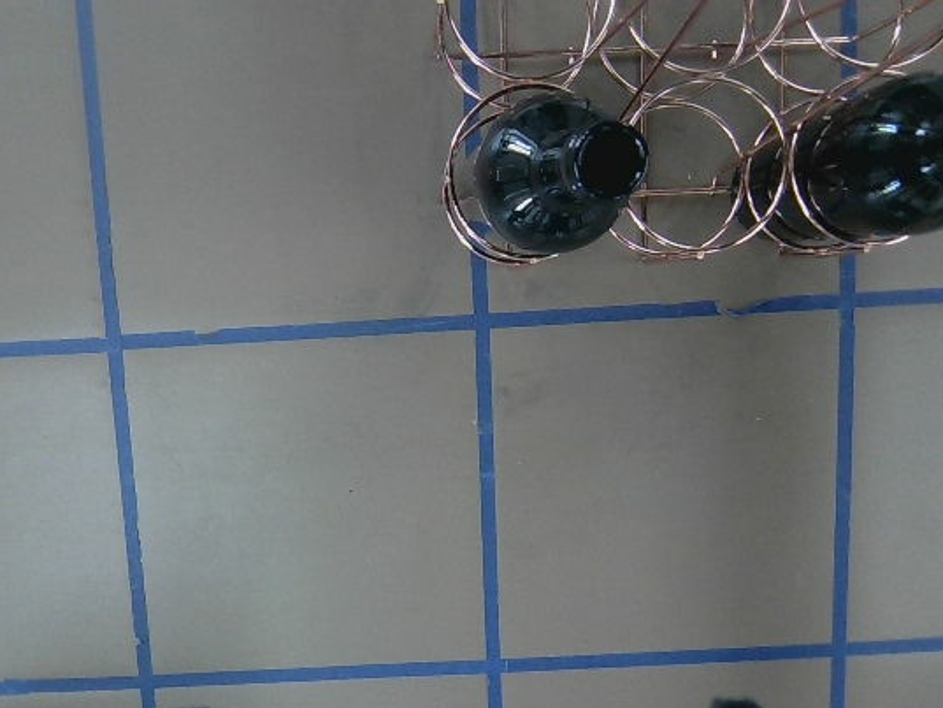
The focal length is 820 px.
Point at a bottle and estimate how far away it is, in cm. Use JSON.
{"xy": [585, 174], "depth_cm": 27.8}
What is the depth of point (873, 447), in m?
0.544
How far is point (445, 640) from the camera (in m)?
0.568
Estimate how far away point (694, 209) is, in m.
0.523
